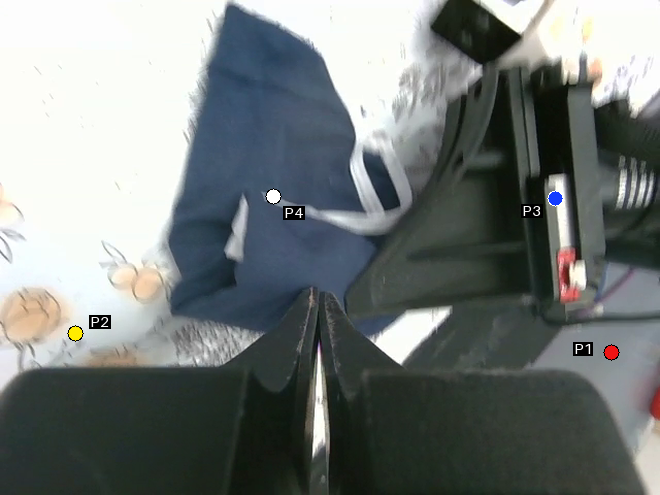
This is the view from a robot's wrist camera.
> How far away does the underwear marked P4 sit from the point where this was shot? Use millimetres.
Looks like 179 millimetres.
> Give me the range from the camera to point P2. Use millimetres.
That's 147 millimetres.
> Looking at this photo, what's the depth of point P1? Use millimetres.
Close to 483 millimetres.
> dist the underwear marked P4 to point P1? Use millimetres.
That's roughly 500 millimetres.
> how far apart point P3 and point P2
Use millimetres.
It comes to 190 millimetres.
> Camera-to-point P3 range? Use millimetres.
Looks like 158 millimetres.
